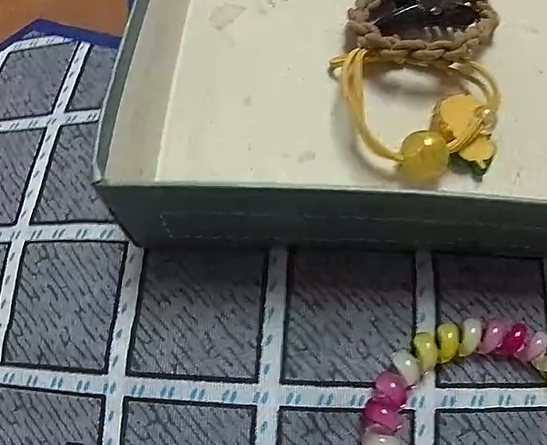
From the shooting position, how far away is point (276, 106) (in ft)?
0.488

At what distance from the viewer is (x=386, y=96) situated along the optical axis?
148 mm

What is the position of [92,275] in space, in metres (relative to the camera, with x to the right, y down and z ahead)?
(-0.050, 0.013, 0.129)

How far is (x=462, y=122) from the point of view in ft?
0.446

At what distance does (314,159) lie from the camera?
5.49 inches

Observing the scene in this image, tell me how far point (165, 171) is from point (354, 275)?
62 mm

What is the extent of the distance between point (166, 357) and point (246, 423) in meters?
0.026

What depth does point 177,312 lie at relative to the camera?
0.406 ft

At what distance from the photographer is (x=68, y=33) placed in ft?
0.577

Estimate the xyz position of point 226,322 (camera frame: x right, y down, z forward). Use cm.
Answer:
(-1.2, 2.5, 12.1)

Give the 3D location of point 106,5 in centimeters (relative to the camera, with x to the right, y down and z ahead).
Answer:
(-6.8, -9.2, 18.2)

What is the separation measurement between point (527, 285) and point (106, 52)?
16.1 cm

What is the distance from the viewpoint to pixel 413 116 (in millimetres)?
144

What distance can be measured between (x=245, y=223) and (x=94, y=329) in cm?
5.0

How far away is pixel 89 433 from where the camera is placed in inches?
4.34

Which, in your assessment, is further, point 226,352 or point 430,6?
point 430,6

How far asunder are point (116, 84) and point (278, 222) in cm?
5.2

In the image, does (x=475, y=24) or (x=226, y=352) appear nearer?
(x=226, y=352)

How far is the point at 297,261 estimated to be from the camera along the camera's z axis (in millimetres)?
128

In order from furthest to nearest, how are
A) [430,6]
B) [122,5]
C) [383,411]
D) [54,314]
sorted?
[122,5] > [430,6] > [54,314] > [383,411]

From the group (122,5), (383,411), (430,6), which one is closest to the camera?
(383,411)

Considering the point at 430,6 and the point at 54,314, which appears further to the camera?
the point at 430,6

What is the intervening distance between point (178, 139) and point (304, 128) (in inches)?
1.48
